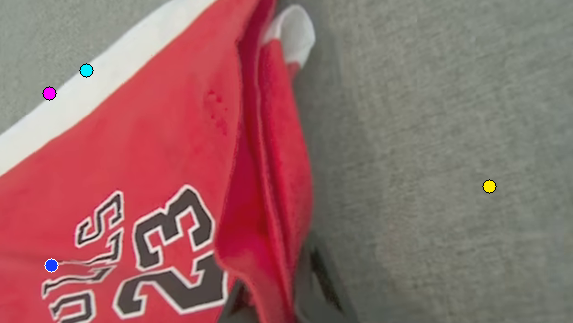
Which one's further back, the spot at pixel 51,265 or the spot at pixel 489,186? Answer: the spot at pixel 51,265
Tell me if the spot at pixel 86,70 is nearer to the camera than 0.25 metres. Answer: yes
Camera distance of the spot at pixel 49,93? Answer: I'd say 0.184 metres.
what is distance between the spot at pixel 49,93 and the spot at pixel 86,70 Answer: Roughly 0.029 metres in a straight line.
